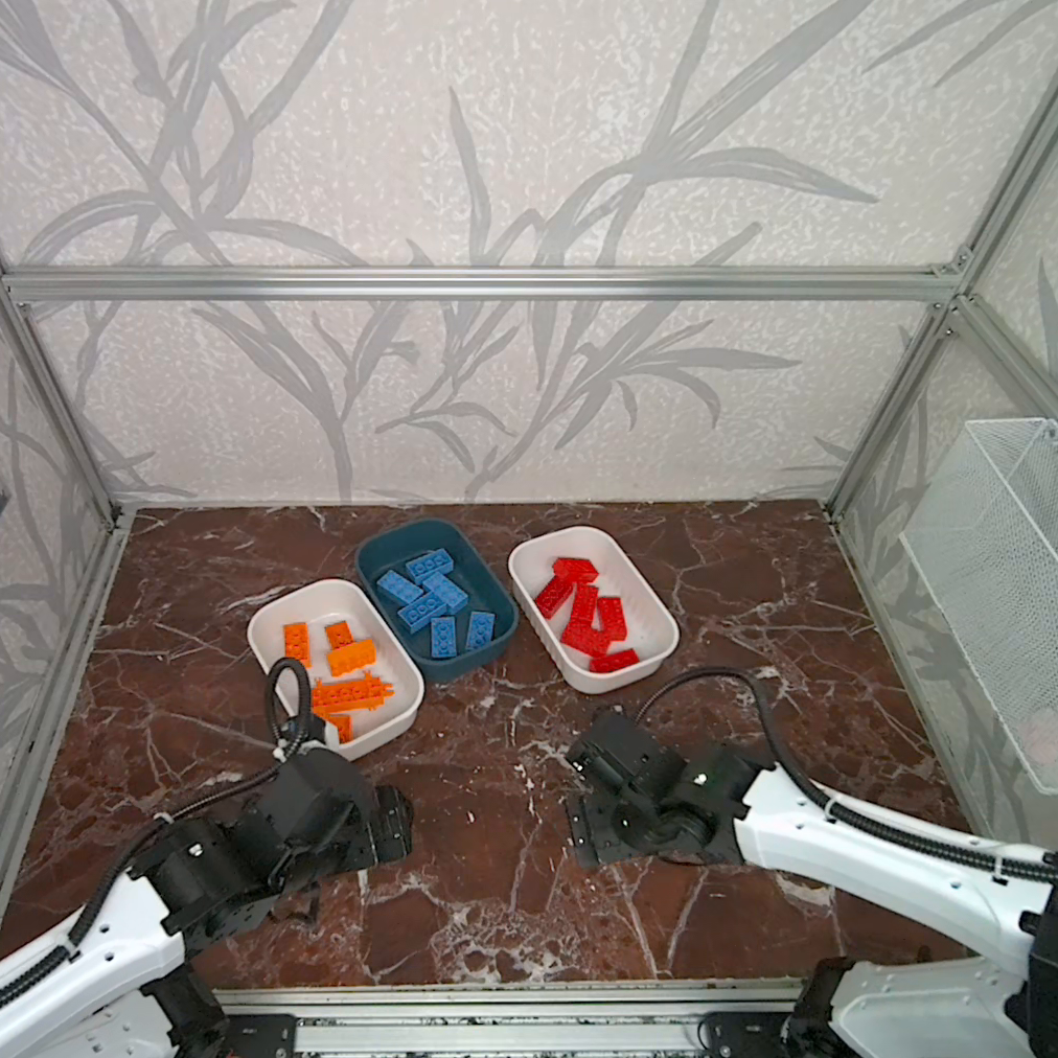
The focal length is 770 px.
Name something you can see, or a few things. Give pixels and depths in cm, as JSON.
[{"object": "red brick", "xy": [581, 633], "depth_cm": 105.8}, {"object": "blue brick on side", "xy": [429, 565], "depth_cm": 112.5}, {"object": "orange brick", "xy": [346, 658], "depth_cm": 102.3}, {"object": "red brick", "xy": [552, 596], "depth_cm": 108.3}, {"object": "blue brick", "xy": [399, 587], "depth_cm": 109.8}, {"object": "red brick", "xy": [613, 621], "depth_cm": 107.5}]
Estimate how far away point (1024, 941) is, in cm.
43.0
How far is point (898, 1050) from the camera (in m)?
0.60
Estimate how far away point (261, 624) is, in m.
1.02
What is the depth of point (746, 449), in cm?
119.9
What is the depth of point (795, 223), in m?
0.93
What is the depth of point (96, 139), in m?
0.85
